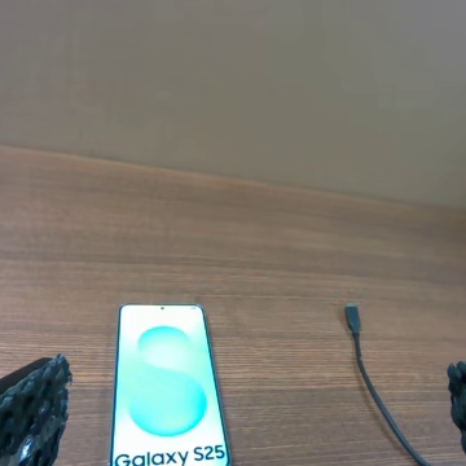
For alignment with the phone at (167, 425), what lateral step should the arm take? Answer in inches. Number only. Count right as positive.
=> -2.4
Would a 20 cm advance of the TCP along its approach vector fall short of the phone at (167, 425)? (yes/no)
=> no
